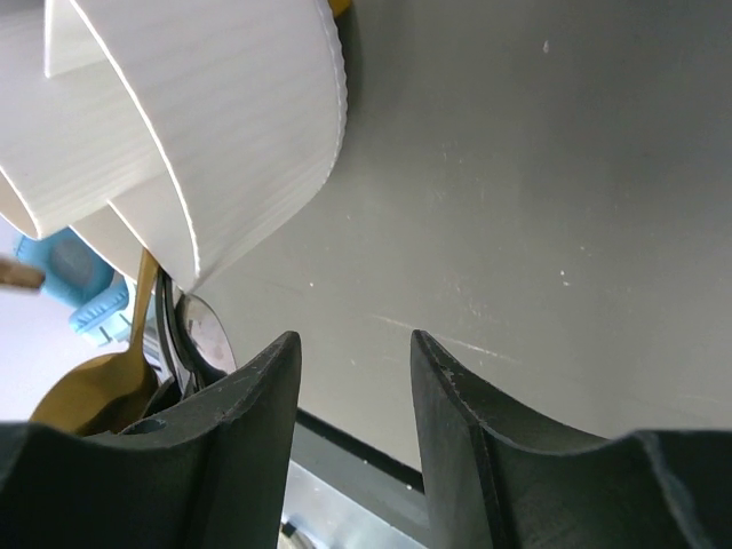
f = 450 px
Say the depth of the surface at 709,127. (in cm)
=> 12.0 cm
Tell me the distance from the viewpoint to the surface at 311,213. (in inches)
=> 10.0 in
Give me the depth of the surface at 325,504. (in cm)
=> 65.0 cm
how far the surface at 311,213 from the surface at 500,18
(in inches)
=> 5.7 in
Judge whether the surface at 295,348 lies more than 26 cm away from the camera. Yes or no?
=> no
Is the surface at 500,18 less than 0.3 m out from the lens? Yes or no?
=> yes
